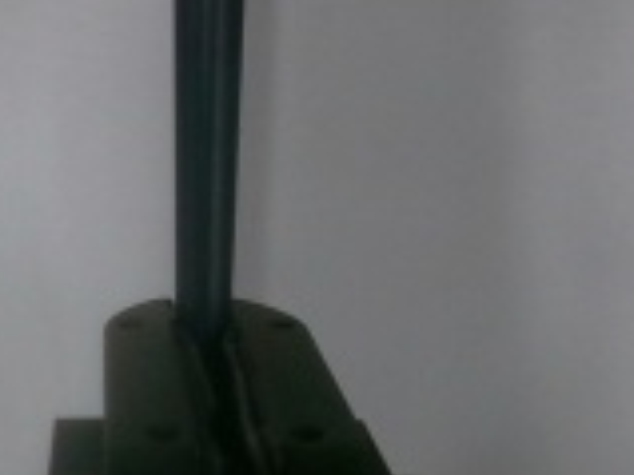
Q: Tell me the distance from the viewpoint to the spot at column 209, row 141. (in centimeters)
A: 8.8
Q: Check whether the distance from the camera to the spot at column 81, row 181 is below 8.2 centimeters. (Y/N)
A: N.
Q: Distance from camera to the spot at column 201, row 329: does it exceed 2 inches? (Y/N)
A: Y.
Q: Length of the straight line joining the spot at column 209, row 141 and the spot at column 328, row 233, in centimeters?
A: 6.8
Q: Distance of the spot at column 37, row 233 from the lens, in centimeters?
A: 14.0
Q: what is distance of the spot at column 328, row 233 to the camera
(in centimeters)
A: 15.4
